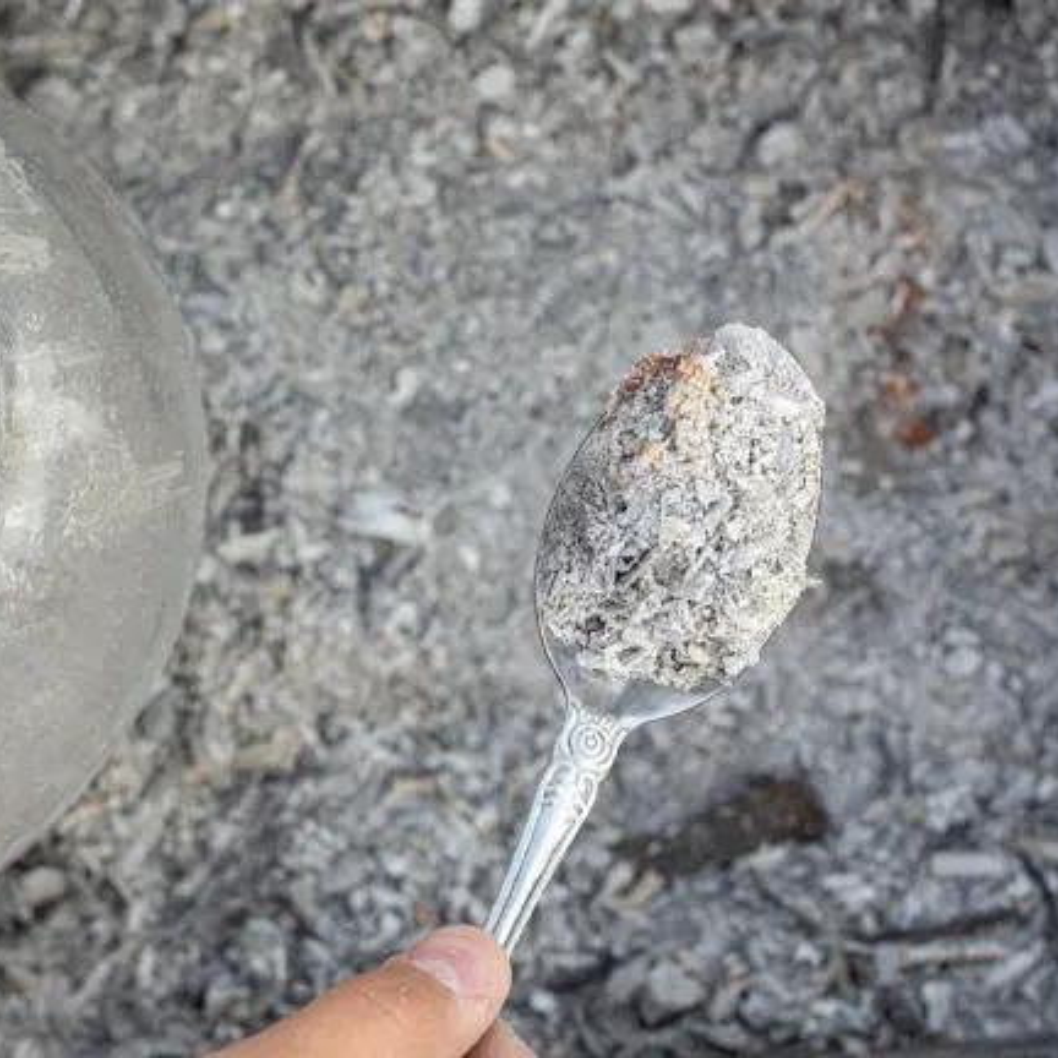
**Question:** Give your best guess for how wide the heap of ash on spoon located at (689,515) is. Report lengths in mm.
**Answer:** The heap of ash on spoon located at (689,515): about 42 millimetres.

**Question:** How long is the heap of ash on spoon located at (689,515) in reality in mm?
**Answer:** My estimate is 64 millimetres.

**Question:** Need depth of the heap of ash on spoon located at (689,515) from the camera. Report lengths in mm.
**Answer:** Maybe 474 millimetres.

